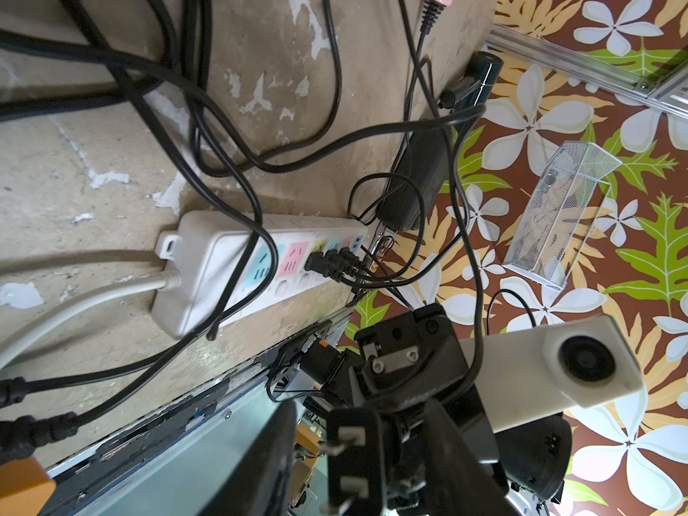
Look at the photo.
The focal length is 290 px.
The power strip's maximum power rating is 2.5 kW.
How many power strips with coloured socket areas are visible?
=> There is one power strip with coloured socket areas visible.
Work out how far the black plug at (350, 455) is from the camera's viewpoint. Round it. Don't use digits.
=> Nine centimetres
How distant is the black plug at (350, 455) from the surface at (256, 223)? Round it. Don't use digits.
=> Fourteen centimetres
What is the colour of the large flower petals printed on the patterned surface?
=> White
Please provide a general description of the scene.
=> A power strip lies on a worn, scuffed surface, with numerous dark cables running across and around it. Beside it is a surface with a bold floral and leaf pattern, on which a wire mesh container rests. Parts of robotic equipment extend into the lower portion of the view.
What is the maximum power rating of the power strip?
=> 2.5 kW
